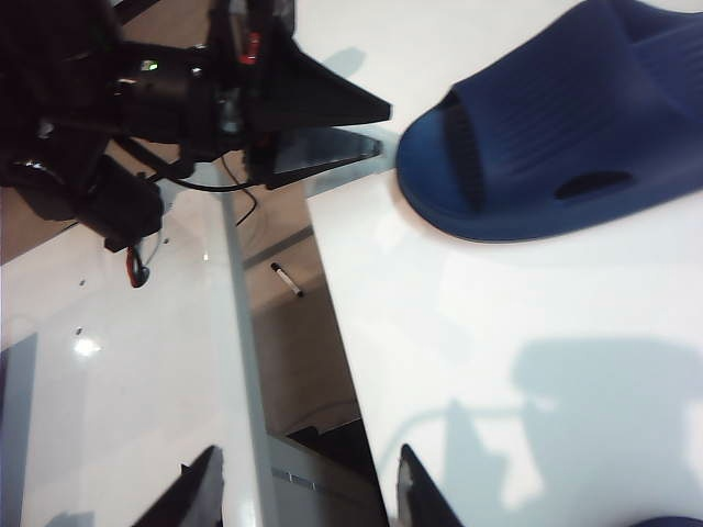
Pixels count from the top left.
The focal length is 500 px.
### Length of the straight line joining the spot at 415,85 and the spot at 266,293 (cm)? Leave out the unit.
110.2

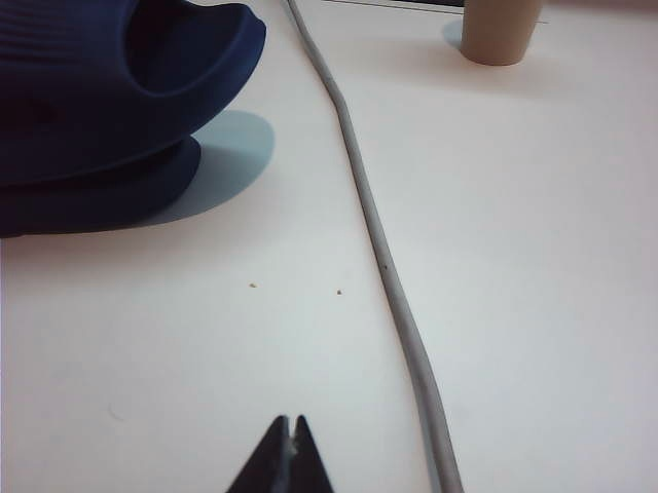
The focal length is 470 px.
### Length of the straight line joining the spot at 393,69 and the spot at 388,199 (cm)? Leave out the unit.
16.7

